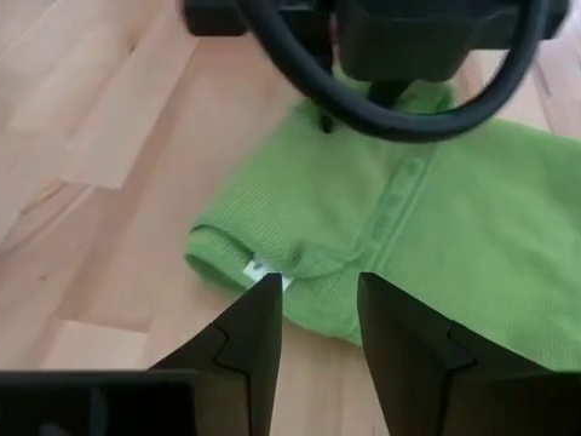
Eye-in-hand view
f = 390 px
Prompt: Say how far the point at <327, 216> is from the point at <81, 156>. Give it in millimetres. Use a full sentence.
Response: The Euclidean distance from the point at <327, 216> to the point at <81, 156> measures 155mm.

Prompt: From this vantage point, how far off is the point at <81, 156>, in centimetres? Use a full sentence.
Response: The z-distance from the camera to the point at <81, 156> is 24.0cm.

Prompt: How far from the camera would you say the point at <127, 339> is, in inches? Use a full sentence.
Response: Looking through the camera, the point at <127, 339> is about 7.0in away.

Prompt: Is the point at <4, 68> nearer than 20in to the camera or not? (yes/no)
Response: Yes

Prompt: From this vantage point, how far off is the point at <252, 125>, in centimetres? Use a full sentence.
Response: The point at <252, 125> has a depth from the camera of 26.7cm.

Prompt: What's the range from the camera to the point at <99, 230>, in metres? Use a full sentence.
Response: The distance from the camera to the point at <99, 230> is 0.210m.

